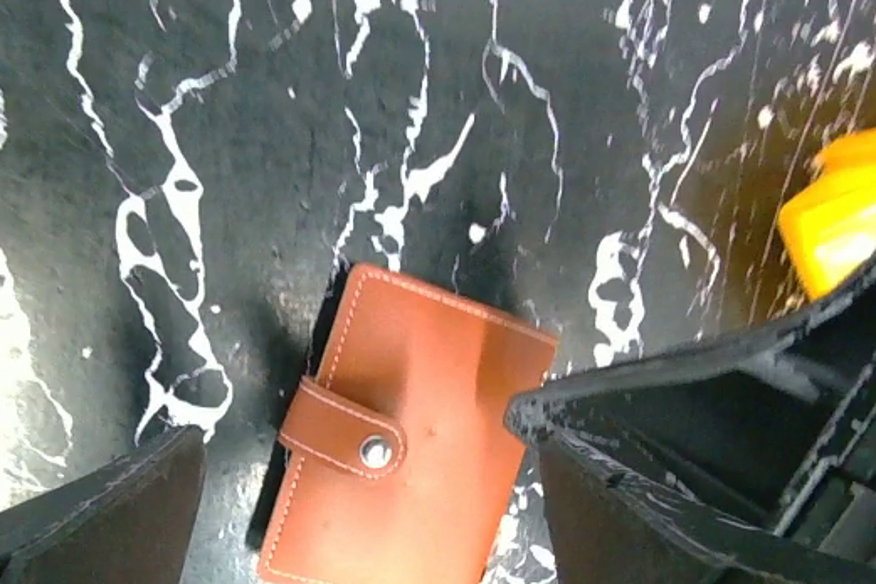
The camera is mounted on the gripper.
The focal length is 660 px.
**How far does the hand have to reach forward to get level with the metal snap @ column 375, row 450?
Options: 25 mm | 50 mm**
25 mm

